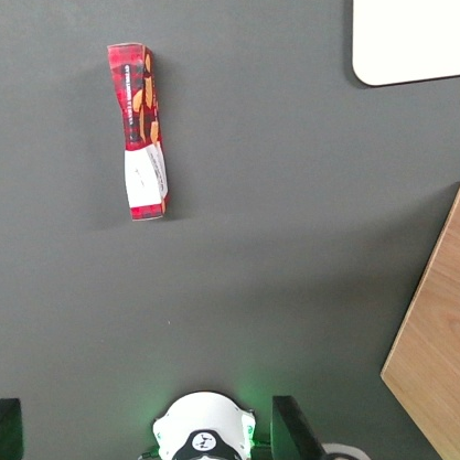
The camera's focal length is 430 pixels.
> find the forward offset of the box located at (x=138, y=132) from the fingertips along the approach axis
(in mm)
~386 millimeters.
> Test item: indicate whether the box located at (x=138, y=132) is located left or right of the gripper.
Left.
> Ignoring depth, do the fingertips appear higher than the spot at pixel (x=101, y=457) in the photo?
Yes.
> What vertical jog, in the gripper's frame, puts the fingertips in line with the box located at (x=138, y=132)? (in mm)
Up: 148 millimeters.
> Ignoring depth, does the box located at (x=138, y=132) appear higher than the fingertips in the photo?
Yes.
